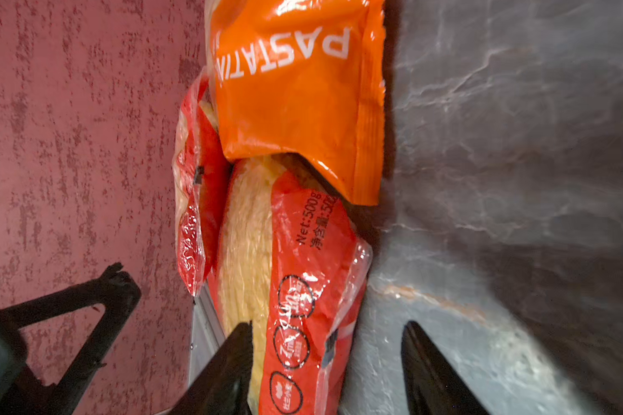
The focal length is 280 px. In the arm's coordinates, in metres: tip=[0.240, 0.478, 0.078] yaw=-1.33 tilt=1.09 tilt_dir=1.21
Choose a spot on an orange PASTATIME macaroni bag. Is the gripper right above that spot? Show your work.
Orange PASTATIME macaroni bag: pixel (295, 27)
Going straight down, the gripper lands at: (431, 303)
Error right in the image ≈ -0.043 m
Error up in the image ≈ 0.127 m
Image right, in the arm's axes = (cos(yaw), sin(yaw)) = (cos(-1.33), sin(-1.33)) = (0.238, -0.971)
Image up, in the arm's axes = (-sin(yaw), cos(yaw)) = (0.971, 0.238)
Move = error right × image right + error up × image up = -0.043 × (0.238, -0.971) + 0.127 × (0.971, 0.238) = (0.113, 0.072) m
Target = tip + move = (0.240, 0.478) + (0.113, 0.072) = (0.353, 0.550) m
Length of the move = √(0.113² + 0.072²) = 0.134 m
Lined up (within 0.02 m)? 0.134 ≥ 0.02, so no
